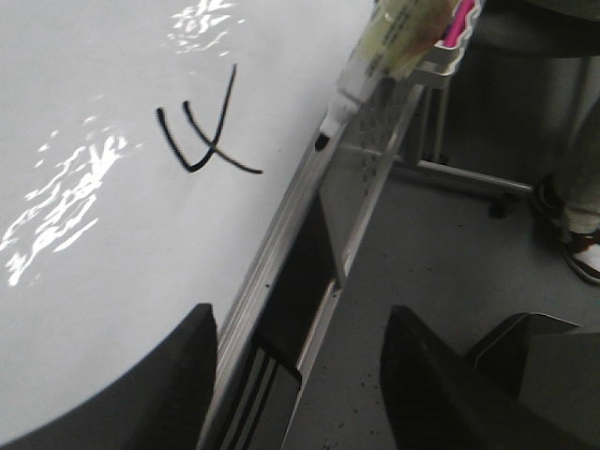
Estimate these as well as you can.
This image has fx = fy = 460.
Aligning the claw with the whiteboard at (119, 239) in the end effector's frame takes 3.5 inches to the left and 1.0 inches down.
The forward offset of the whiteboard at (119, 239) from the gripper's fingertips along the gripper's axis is 4.6 inches.
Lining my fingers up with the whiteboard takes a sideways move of 3.5 inches to the left.
